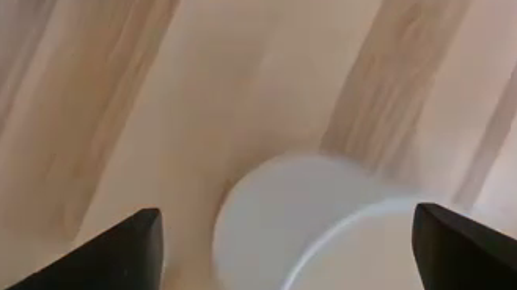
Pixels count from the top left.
> Looking at the gripper, is the small white handled mug off to its left or its right?
right
> Report the distance the small white handled mug lies ahead of the fingertips along the gripper's heading. Answer in cm. Digits only.
4.6
> how far up or down should you move the gripper, in its own frame, to line up on the small white handled mug, in cm? Digits only. Positive means down.
3.0
